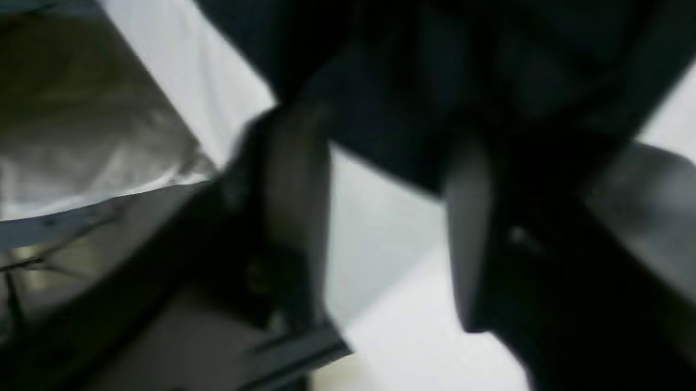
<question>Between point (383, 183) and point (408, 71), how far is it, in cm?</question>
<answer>4.9cm</answer>
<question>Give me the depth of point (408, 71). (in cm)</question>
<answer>18.5cm</answer>
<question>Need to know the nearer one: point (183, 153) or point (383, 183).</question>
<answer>point (383, 183)</answer>
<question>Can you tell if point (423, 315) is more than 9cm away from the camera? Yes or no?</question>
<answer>yes</answer>
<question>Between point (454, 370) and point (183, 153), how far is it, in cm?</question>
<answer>74.3cm</answer>
